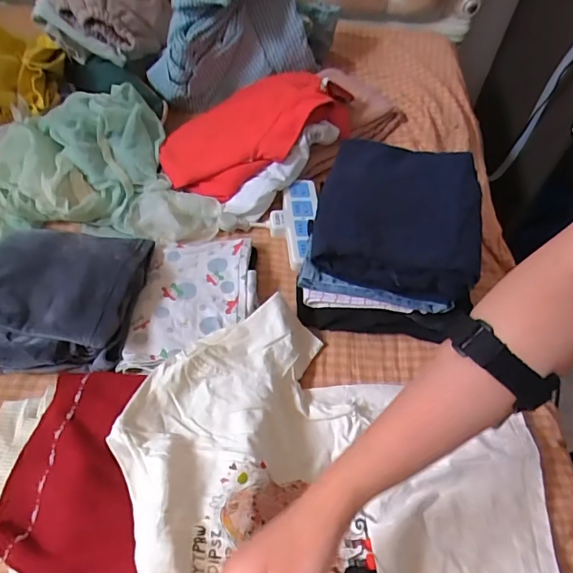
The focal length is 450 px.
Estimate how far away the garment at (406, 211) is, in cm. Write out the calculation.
Edges: (314, 222), (481, 221)
Physical span ≈ 23.2 cm
Span in pixels = √((481 - 314)² + (222 - 221)²) = 167 px
Depth = focal length · physical span / span in pixels = 450 · 23.2 / 167 = 62.5 cm
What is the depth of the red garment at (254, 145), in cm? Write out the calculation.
Edges: (172, 184), (346, 90)
Physical span ≈ 35.4 cm
Span in pixels = √((346 - 172)² + (184 - 90)²) = 198 px
Depth = focal length · physical span / span in pixels = 450 · 35.4 / 198 = 80.5 cm
